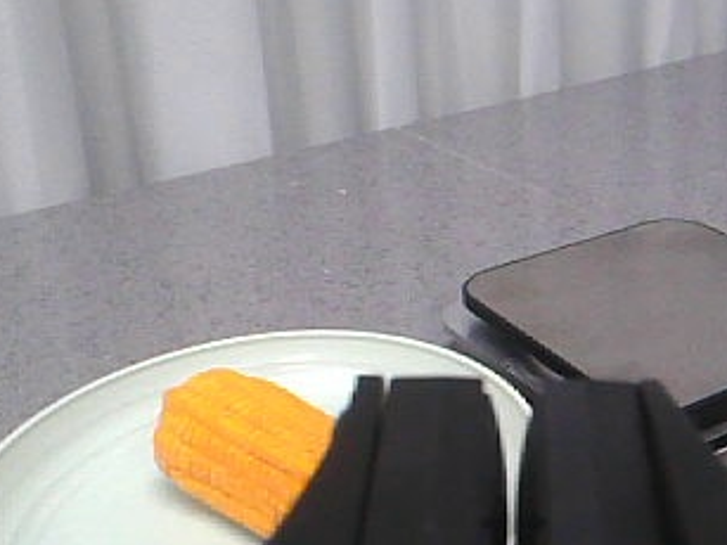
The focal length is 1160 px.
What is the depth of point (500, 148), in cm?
82.1
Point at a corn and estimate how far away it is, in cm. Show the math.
Position in the image: (242, 444)
Edge pixels: (201, 499), (269, 382)
Size in the image = √((269 - 201)² + (499 - 382)²) = 135 px
Actual size ≈ 4.6 cm
Distance from the camera = focal length · actual size / size in the image = 1160 · 4.6 / 135 = 39.5 cm
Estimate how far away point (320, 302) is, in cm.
59.1
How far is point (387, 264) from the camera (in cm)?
63.3
